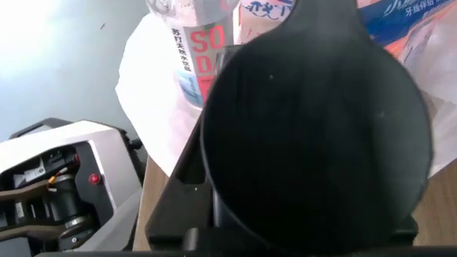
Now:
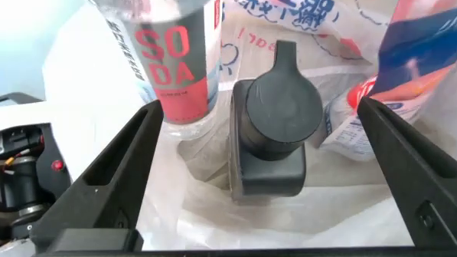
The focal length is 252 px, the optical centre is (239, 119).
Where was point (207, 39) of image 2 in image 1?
[234, 32]
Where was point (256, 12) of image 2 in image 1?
[260, 13]
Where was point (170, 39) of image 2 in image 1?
[212, 35]
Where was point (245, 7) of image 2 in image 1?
[250, 10]
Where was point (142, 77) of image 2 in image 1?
[190, 68]
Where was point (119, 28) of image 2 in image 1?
[180, 31]
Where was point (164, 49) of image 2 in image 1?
[208, 43]
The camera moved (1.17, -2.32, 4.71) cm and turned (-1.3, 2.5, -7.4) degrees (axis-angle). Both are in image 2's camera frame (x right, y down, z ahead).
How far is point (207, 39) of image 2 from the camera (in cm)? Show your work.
Match in image 1: (234, 32)
Lens distortion: small
With the camera's turn undone = (234, 32) rotated by (1.3, -2.5, 7.4) degrees = (235, 25)
Shift in x = 235 - 207 = 28 px
Pixels from centre = 235 - 239 = -4 px
Depth = (focal length * move right - pixels from centre * move ahead) / shift = (252 * 1.17 - (-4) * 4.71) / 28 = (294.84 - (-18.84)) / 28 = 313.68 / 28 = 11.2 cm
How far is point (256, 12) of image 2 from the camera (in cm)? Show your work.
Match in image 1: (260, 13)
Lens distortion: small
With the camera's turn undone = (260, 13) rotated by (1.3, -2.5, 7.4) degrees = (263, 10)
Shift in x = 263 - 256 = 7 px, too small to triangulate
Depth by eye: about 26.1 cm
